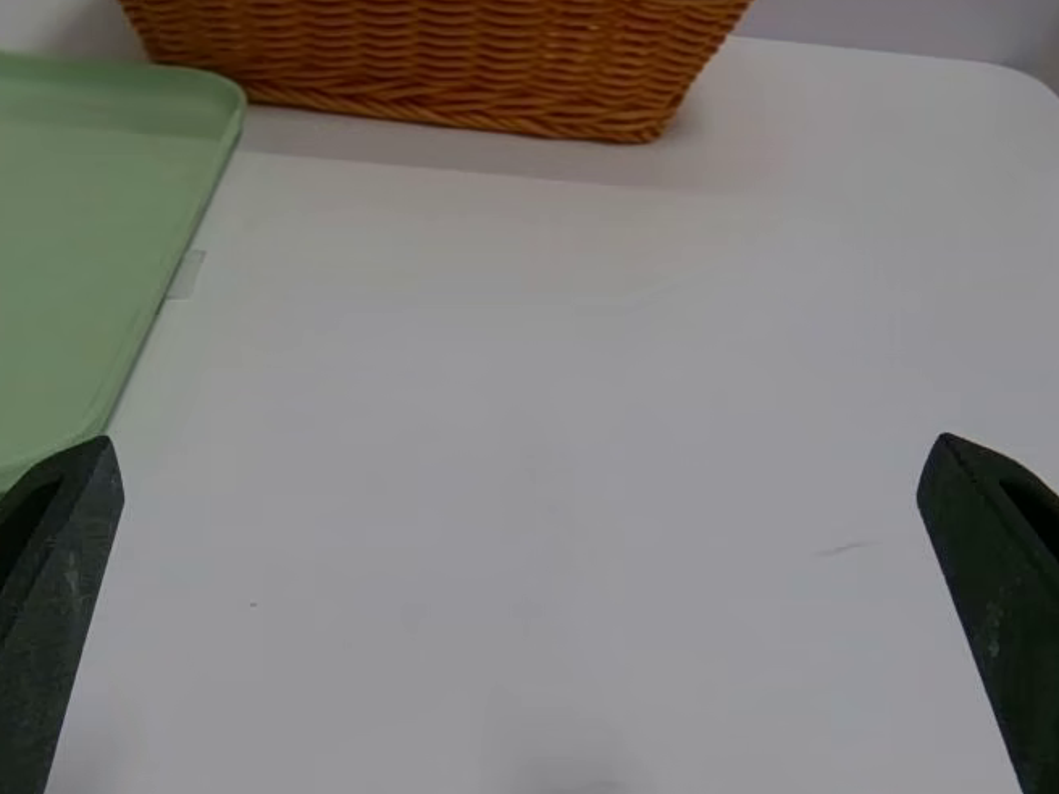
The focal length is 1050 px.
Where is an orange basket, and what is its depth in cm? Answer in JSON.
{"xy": [522, 29], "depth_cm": 40.6}
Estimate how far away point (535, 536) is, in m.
0.268
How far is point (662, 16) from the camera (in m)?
0.393
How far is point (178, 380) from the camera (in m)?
0.305
